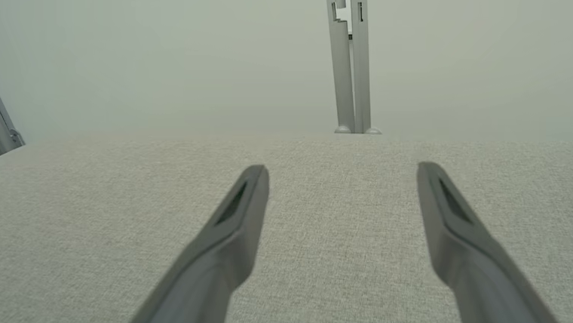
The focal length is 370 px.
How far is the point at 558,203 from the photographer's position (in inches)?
11.75

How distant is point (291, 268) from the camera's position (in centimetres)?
28.5

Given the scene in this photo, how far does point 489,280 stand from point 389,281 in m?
0.201

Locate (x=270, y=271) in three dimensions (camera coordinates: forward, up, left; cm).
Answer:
(28.6, -8.2, 1.1)

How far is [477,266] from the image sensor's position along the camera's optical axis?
0.237 ft

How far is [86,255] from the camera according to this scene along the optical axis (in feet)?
1.117

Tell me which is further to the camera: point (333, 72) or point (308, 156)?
point (333, 72)

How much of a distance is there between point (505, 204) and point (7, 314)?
407 millimetres

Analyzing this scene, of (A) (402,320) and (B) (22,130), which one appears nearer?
(A) (402,320)

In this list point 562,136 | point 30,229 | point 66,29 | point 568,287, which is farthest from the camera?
point 66,29

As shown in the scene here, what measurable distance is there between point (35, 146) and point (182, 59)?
371mm

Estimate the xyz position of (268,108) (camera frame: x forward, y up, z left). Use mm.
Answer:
(878, 124, 39)

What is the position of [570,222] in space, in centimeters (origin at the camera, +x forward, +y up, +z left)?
(27.6, -5.0, -22.8)

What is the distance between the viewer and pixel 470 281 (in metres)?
0.072

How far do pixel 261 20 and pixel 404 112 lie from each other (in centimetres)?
35.6

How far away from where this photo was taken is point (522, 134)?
698 mm

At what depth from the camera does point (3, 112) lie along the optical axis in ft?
3.852

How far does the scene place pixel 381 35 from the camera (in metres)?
0.699

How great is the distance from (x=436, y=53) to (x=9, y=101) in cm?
118.3

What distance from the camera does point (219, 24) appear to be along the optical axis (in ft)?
2.677

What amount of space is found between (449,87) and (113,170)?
0.597 m

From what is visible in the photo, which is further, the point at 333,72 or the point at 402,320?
the point at 333,72

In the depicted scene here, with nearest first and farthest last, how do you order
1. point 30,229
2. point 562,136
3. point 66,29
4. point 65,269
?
point 65,269 → point 30,229 → point 562,136 → point 66,29
